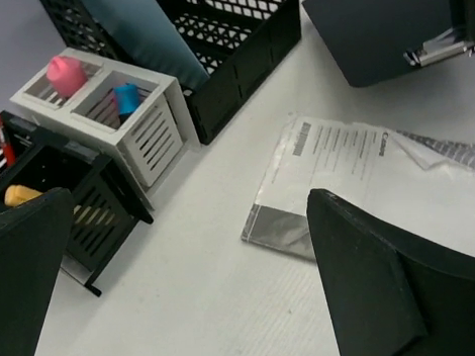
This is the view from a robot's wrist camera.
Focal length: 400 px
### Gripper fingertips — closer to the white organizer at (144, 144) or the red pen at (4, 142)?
the white organizer

